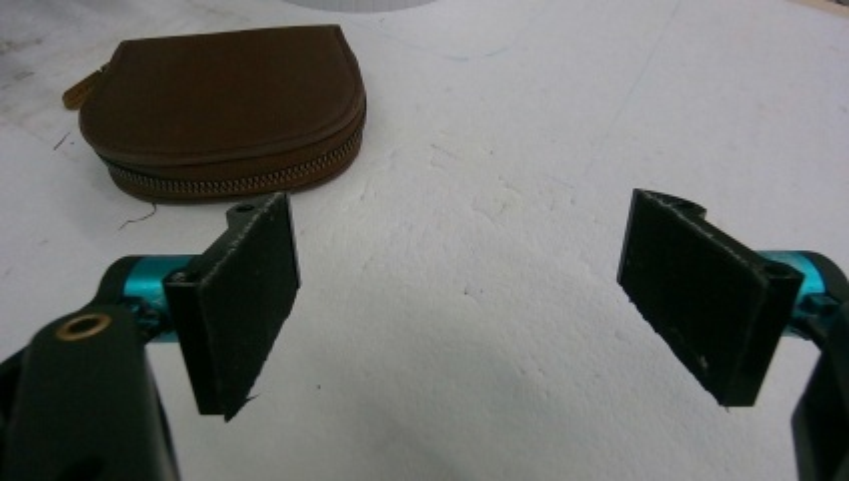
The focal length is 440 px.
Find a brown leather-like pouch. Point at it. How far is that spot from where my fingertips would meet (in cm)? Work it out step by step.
Where the fingertips would meet: pixel (458, 265), depth ~ 11.2 cm
Brown leather-like pouch: pixel (223, 115), depth ~ 15.9 cm
Forward = object depth - fingertip depth = 15.9 - 11.2 = 4.7 cm
Right of the fingertips ~ -8.2 cm
Down from the fingertips ~ -5.2 cm
Total distance = sqrt(forward**2 + right**2 + down**2) = sqrt(4.7**2 + (-8.2)**2 + (-5.2)**2) = 10.8 cm
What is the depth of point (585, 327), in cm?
14.5
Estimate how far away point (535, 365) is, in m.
0.137
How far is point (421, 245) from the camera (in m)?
0.163
